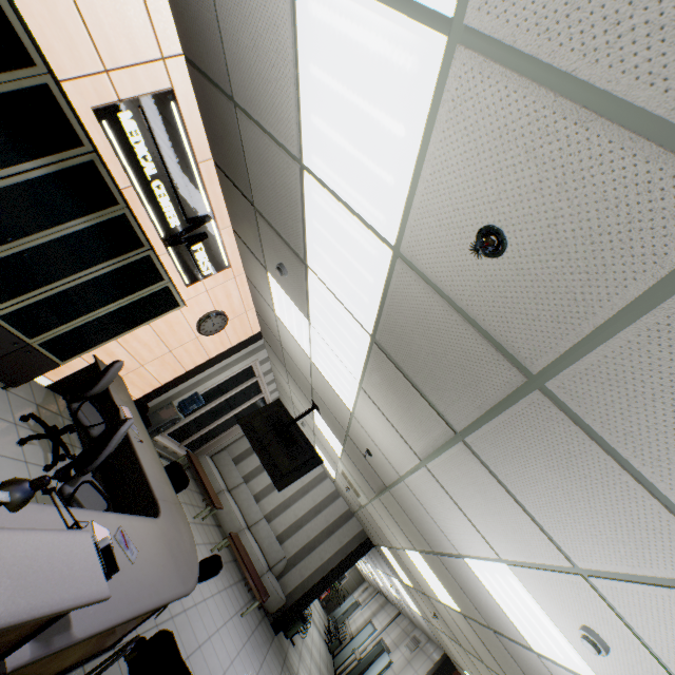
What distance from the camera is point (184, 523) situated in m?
4.43

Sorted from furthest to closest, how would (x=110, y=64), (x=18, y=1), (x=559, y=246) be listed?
1. (x=110, y=64)
2. (x=18, y=1)
3. (x=559, y=246)

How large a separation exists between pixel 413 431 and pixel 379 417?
0.65 metres

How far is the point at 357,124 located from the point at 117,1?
259cm

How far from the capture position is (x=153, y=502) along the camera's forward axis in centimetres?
469

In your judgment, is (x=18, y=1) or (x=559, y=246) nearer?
(x=559, y=246)

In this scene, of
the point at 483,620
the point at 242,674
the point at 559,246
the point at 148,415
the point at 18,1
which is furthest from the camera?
the point at 148,415

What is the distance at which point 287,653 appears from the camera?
8664 millimetres

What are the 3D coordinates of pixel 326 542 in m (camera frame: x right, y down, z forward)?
(-0.32, 5.94, 9.77)

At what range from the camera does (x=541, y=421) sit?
168cm

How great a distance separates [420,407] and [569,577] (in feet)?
4.60

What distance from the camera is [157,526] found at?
3619 mm

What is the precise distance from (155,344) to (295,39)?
16.7 ft

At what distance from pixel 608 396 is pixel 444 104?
1.28 metres

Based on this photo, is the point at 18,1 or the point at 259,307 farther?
the point at 259,307

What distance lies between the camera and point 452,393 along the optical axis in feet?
7.31

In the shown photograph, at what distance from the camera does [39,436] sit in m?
3.77

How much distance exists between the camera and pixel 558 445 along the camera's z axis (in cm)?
167

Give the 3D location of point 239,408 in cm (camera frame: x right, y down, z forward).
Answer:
(-285, 208, 986)

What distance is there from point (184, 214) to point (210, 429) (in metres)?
7.30

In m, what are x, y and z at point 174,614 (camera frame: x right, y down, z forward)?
(-2.24, 3.80, 4.63)

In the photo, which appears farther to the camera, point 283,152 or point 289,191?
point 289,191

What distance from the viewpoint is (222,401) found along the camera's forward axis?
899 centimetres
